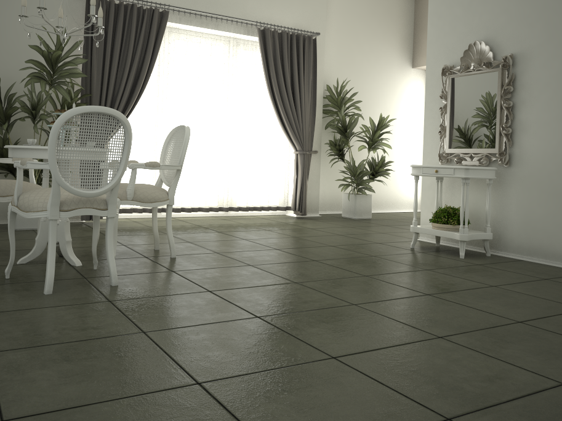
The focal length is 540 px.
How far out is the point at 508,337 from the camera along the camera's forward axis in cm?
262

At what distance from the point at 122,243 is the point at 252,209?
110 inches

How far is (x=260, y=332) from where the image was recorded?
254cm

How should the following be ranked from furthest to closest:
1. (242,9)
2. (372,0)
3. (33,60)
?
(372,0)
(242,9)
(33,60)

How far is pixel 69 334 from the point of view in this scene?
2.40m

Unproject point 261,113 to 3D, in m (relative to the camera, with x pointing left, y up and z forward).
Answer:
(0.27, 1.35, 7.44)

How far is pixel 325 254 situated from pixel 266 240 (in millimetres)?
854

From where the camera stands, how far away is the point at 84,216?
616 centimetres

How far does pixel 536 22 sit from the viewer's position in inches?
184

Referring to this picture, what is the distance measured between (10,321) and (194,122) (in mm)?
4635

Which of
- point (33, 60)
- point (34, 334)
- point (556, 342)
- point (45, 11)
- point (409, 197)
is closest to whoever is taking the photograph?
point (34, 334)

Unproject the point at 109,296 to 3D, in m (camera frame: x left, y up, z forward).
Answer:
(0.95, -0.48, 3.05)

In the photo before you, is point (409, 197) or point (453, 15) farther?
point (409, 197)

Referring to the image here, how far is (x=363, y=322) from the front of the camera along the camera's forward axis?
276cm

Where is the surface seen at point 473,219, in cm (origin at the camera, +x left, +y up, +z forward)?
(-186, -8, 533)

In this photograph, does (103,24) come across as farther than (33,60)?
Yes

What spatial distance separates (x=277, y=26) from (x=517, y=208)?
4.04 meters

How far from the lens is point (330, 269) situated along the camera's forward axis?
408 centimetres

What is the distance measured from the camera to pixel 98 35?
6.02 meters

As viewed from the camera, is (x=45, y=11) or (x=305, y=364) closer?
(x=305, y=364)

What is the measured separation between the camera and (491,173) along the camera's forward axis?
4890 mm

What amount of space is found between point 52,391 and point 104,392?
17 centimetres

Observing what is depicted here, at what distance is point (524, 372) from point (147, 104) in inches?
212
